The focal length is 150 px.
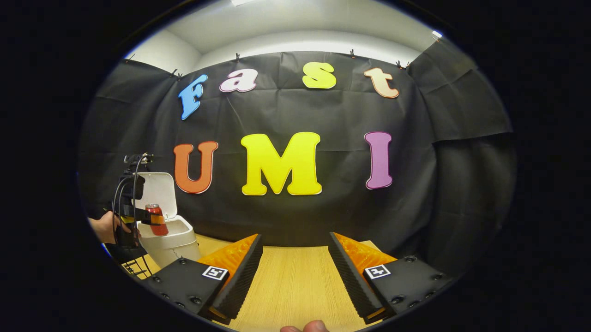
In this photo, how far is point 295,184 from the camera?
0.662m

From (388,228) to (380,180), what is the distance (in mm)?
351

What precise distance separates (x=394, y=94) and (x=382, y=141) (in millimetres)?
432

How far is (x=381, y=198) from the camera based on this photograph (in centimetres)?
67.7

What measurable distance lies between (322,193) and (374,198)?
0.939 ft

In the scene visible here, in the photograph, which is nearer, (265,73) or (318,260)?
(318,260)

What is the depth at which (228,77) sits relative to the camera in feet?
2.263

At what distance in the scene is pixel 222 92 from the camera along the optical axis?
681 mm

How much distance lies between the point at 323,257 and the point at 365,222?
30.4 centimetres

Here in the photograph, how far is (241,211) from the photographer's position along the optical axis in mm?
666

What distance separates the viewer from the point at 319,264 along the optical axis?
53.6cm

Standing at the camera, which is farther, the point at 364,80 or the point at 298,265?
the point at 364,80

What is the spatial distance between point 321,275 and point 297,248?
0.850 feet

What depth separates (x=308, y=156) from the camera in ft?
2.200

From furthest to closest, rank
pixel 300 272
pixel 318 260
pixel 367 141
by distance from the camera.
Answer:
pixel 367 141 > pixel 318 260 > pixel 300 272

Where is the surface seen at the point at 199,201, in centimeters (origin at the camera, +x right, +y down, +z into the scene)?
(-52.6, 19.1, 65.1)

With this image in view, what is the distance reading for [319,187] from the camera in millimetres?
663

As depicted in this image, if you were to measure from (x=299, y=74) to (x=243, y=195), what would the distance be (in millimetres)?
827

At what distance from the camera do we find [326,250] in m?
0.658

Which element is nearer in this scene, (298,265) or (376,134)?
(298,265)

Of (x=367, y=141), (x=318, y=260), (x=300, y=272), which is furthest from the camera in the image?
(x=367, y=141)

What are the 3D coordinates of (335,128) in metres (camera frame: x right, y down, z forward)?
(0.187, -0.229, 0.688)

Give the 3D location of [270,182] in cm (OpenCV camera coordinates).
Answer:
(-12.3, 6.5, 66.3)
